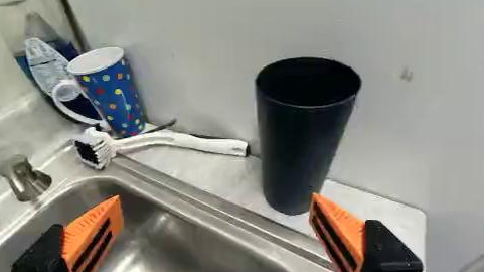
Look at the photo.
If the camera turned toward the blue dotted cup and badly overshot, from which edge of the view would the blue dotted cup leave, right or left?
right
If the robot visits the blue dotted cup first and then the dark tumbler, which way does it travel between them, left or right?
right
